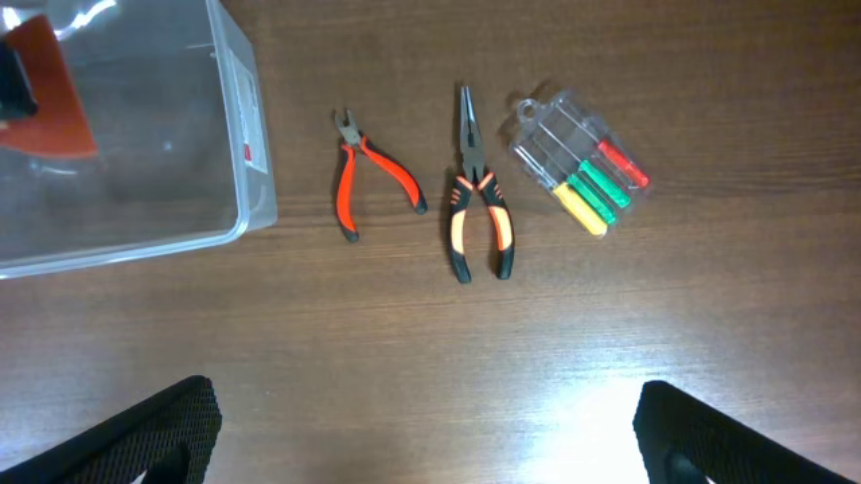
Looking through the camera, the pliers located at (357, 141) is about 14.8 inches away.
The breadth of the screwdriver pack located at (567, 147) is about 3.1 inches.
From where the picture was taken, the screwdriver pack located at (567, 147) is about 14.9 inches away.
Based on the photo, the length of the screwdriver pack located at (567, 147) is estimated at 5.4 inches.
